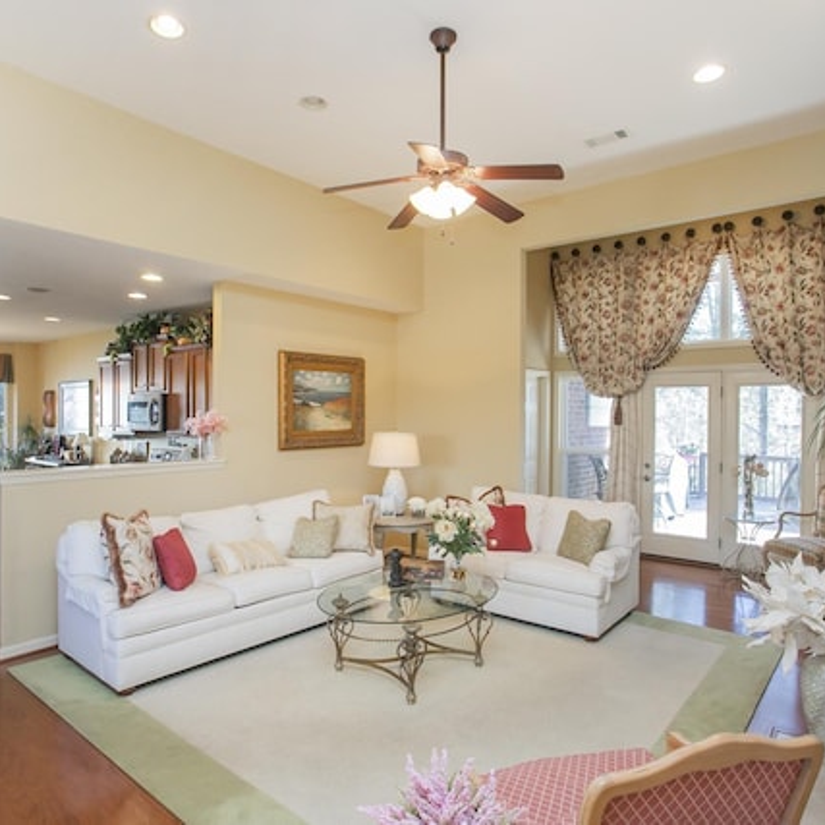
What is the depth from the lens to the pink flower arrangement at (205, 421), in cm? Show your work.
Edge pixels: (185, 429), (226, 419)
Real size across the view ≈ 35.9 cm
Apparent size = √((226 − 185)² + (429 − 419)²) = 42 px
Focal length ≈ 590 px
Distance = focal length × real size / apparent size = 590 × 35.9 / 42 = 504.3 cm
